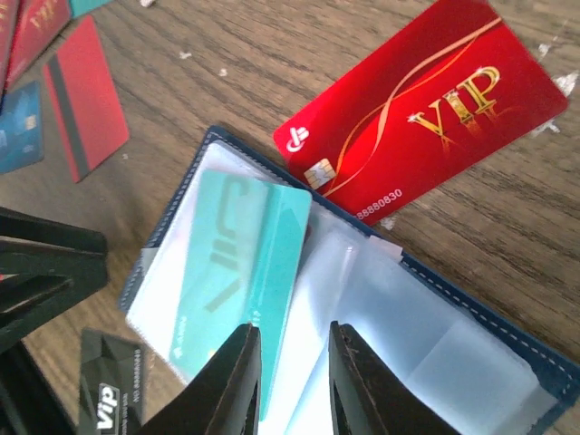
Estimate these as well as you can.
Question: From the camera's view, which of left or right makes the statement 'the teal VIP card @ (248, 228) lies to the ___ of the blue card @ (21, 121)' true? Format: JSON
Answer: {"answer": "right"}

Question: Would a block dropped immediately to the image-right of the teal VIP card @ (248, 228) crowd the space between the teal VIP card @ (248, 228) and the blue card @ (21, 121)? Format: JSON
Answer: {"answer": "no"}

